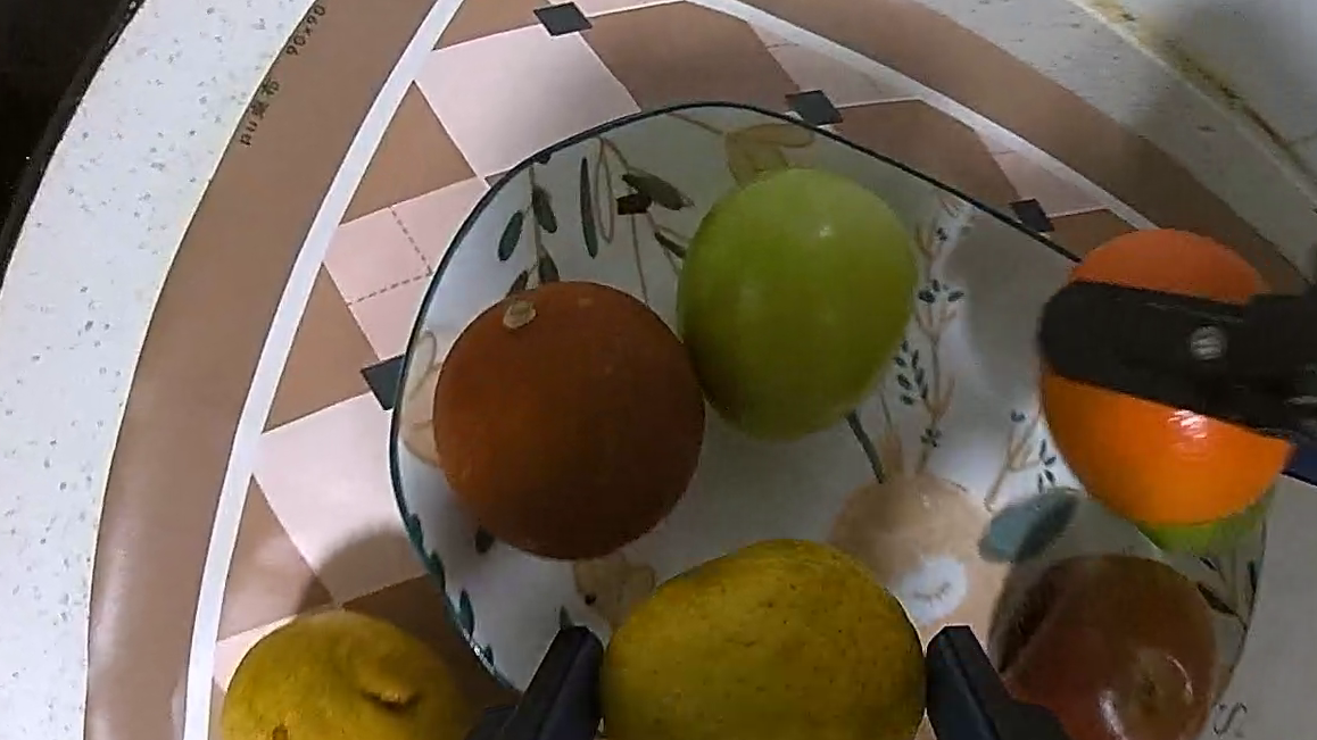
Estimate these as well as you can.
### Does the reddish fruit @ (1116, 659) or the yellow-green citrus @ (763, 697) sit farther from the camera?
the reddish fruit

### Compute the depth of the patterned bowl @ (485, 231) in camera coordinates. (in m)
0.145 metres

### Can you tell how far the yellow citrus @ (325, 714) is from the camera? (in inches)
4.2 inches

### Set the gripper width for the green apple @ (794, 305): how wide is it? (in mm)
47 millimetres

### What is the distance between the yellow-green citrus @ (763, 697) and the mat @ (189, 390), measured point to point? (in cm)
17.4 centimetres

